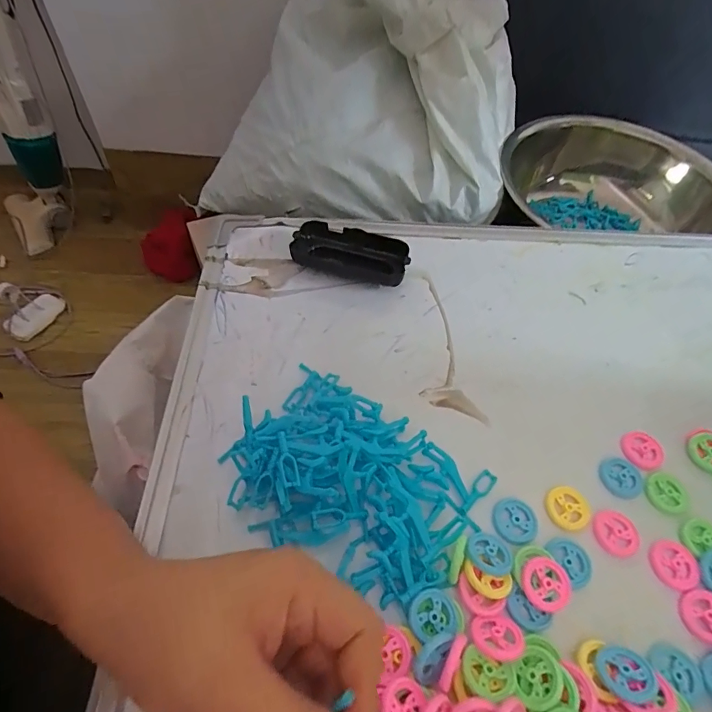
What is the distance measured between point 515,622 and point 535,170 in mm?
743

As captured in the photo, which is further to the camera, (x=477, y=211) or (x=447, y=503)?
(x=477, y=211)

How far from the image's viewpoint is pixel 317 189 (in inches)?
25.71

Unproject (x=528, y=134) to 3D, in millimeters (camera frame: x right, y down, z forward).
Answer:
(306, -392, 770)

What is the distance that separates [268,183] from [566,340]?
1.662 feet

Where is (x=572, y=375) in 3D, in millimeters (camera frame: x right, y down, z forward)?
(189, 17, 379)

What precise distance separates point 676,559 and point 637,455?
7.4cm

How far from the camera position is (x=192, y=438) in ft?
1.048

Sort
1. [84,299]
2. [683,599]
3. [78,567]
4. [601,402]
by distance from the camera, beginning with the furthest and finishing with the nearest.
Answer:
[84,299] → [601,402] → [683,599] → [78,567]

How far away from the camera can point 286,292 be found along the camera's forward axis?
0.411 m

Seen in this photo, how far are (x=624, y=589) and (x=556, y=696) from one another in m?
0.089

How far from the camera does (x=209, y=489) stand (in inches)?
11.79

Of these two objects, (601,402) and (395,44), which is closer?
(601,402)

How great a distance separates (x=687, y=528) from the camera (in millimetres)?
305

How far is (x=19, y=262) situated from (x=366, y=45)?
948 millimetres

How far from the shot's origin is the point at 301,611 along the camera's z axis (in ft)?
0.597

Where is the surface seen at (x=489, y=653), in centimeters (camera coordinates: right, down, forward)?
(7.7, 17.3, 25.2)

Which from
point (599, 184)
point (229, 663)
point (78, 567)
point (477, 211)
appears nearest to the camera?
point (229, 663)

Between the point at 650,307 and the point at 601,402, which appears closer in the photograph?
the point at 601,402

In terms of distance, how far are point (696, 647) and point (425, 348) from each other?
0.263 meters

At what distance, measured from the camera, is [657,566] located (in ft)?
0.952

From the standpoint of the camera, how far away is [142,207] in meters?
1.147

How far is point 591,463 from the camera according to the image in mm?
329
